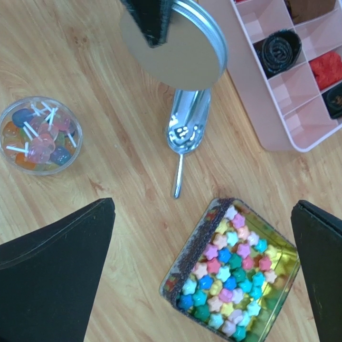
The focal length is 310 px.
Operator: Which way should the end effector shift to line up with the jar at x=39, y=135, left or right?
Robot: Left.
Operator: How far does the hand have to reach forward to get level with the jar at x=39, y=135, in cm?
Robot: 15.6 cm.
